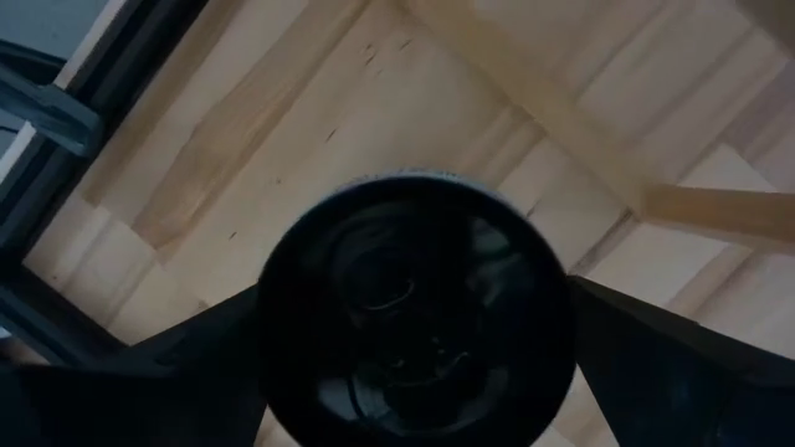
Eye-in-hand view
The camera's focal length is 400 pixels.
1. Can you tell me the distance from the gripper's fingers to the can at (416, 312)? Round it.
About 3 cm from the can at (416, 312).
